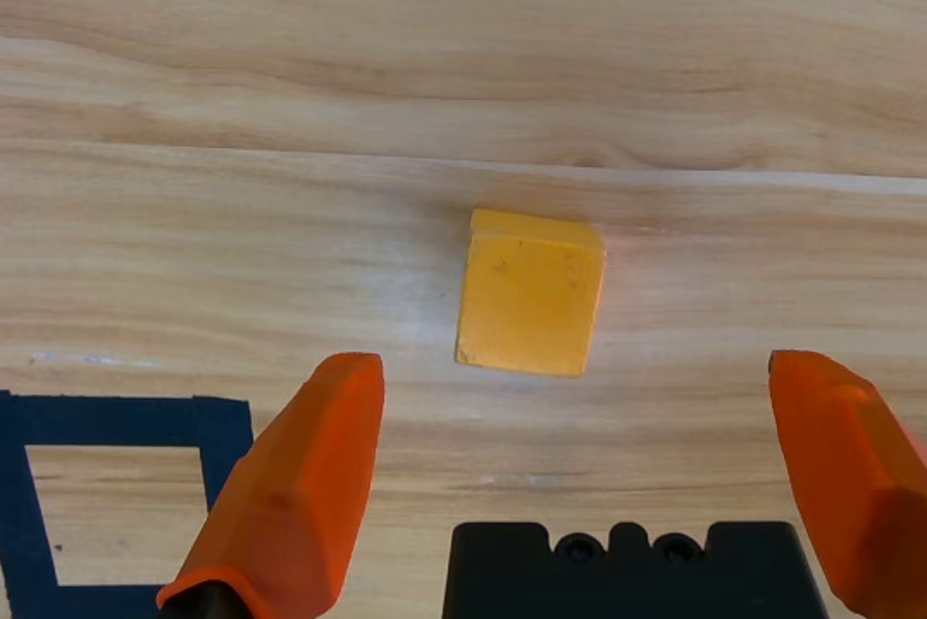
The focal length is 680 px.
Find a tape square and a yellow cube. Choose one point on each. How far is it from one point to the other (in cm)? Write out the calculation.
Tape square: at (19, 506), depth: about 25.1 cm
Yellow cube: at (531, 292), depth: about 19.3 cm
Gap in the image plane: about 20.9 cm
Depth gap = 25.1 - 19.3 = 5.8 cm
Total distance = sqrt(gap in the image plane^2 + depth gap^2) = sqrt(20.9^2 + 5.8^2) = 21.7 cm
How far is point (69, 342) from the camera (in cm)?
23.1
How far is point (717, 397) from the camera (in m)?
0.250
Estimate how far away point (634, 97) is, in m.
0.212
